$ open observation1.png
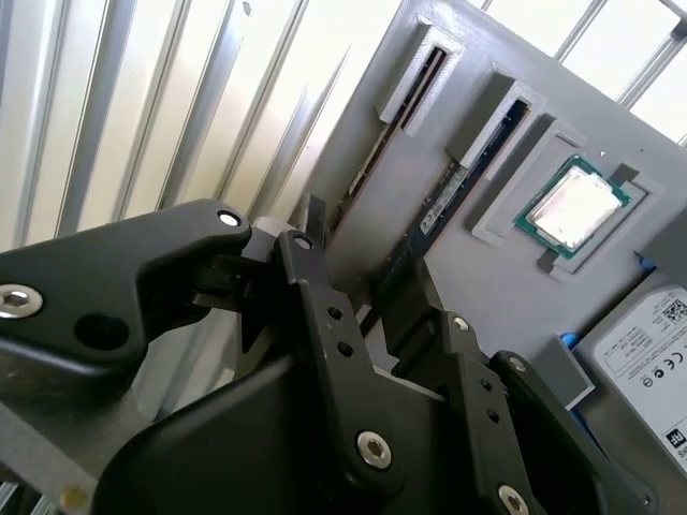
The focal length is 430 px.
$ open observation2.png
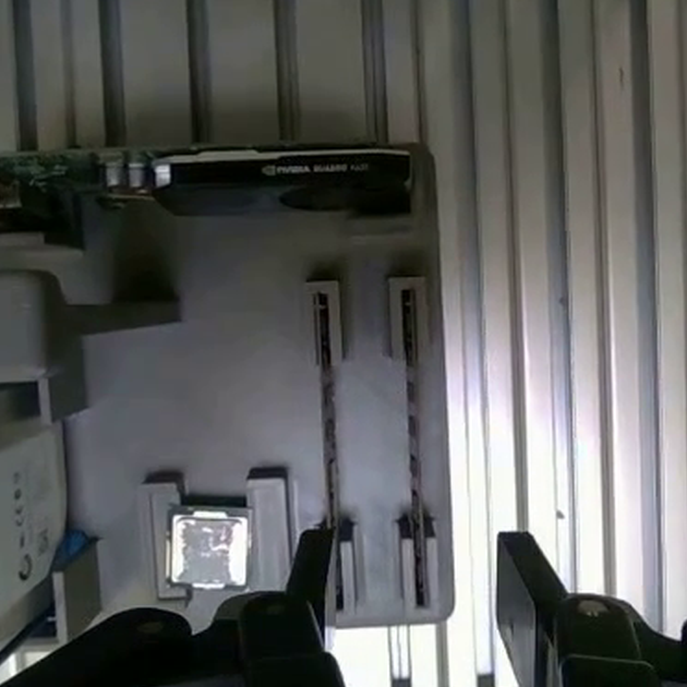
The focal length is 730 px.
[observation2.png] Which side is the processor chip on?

Left.

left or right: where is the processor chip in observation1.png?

Right.

